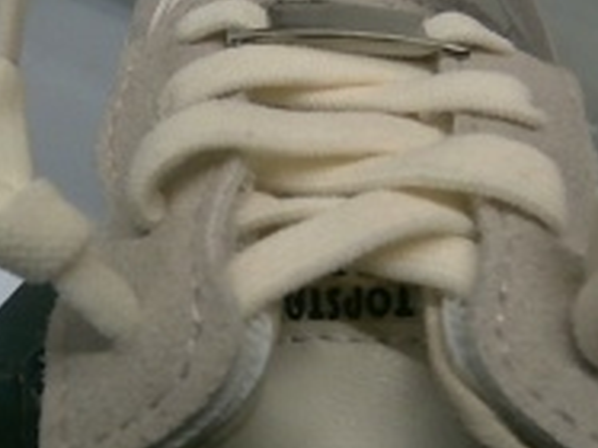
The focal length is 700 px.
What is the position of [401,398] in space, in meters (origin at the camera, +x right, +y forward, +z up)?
(0.008, 0.057, -0.014)

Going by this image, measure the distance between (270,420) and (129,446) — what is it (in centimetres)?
1.1

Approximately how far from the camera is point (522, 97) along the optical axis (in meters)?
0.067

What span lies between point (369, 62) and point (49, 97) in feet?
0.478

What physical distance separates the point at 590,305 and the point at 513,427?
11mm

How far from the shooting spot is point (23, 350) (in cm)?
7.1

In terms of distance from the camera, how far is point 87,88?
192mm

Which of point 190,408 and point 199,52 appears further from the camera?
point 199,52

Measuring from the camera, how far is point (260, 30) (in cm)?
7.0

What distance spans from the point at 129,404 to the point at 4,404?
0.074 ft

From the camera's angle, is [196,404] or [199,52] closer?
[196,404]

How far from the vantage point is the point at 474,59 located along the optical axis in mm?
71

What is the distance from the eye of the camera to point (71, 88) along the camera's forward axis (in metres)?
0.192

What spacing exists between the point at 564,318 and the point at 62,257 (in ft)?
0.127

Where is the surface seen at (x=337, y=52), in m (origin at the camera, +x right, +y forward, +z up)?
(0.004, 0.068, 0.017)

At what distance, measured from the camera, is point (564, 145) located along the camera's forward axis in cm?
6.5

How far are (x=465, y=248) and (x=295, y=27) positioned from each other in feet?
0.096

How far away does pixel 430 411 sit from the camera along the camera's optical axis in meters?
0.057

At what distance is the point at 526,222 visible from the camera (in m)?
0.058

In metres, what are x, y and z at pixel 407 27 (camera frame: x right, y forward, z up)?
(0.011, 0.072, 0.020)
